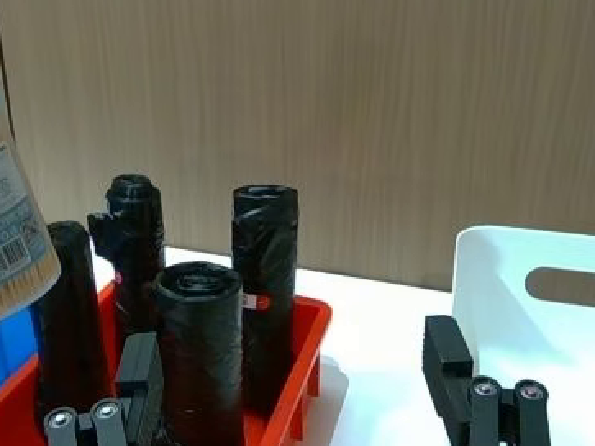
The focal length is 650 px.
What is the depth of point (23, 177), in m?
0.211
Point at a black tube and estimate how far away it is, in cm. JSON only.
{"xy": [71, 374], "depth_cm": 38.9}
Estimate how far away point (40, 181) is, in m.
0.731
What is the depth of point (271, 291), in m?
0.440
